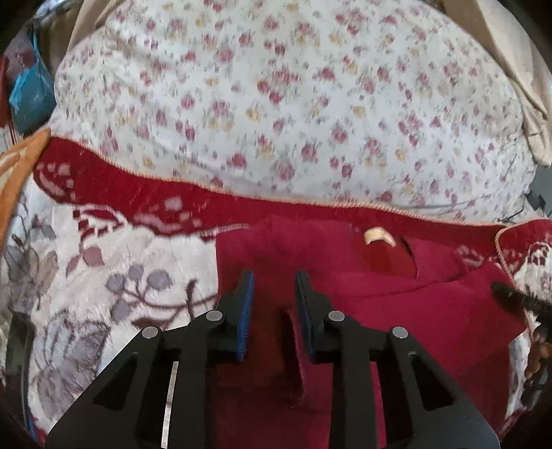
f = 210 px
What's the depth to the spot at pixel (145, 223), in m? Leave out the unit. 0.227
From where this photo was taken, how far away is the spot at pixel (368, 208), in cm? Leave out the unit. 33.3
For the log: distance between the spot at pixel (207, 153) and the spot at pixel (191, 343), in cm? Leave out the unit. 30.7
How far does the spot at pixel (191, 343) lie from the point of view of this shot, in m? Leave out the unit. 0.062
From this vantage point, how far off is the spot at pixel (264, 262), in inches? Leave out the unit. 7.4
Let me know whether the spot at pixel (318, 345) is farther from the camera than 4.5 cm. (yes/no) Yes.
